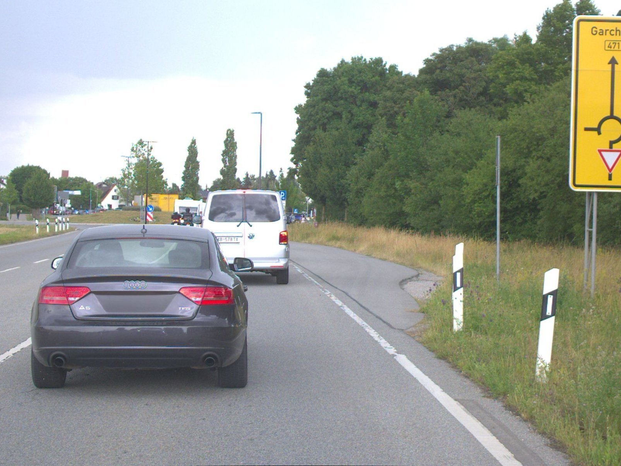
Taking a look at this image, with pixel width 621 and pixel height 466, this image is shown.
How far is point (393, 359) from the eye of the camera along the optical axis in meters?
14.0

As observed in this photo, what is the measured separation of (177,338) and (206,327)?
237mm

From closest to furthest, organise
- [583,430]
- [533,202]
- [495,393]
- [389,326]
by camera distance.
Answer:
[583,430] < [495,393] < [389,326] < [533,202]

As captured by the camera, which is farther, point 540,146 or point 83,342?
point 540,146

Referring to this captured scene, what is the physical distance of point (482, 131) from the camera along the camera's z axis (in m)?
62.9

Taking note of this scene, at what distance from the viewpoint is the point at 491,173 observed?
54544 mm

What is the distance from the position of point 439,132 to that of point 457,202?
7.32 m

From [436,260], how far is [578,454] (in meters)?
33.3

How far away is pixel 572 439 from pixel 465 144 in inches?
1943

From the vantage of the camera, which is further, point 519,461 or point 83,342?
point 83,342

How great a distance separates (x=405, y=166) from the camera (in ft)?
226

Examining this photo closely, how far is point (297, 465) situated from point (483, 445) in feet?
4.96

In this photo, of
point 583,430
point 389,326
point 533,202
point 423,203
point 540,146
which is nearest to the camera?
point 583,430

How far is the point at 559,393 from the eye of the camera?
11351 mm

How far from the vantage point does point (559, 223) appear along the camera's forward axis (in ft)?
158

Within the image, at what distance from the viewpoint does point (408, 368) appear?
13.2m

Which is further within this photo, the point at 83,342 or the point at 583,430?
the point at 83,342

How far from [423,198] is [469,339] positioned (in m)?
48.2

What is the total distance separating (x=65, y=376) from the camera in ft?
35.7

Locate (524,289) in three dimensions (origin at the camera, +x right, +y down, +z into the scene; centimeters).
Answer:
(403, 106, 2513)

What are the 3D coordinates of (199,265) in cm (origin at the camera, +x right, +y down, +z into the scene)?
(-90, 26, 1080)

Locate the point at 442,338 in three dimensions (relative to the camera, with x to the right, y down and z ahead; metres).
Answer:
(1.58, 1.26, 15.94)

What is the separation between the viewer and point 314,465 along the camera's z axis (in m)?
8.15
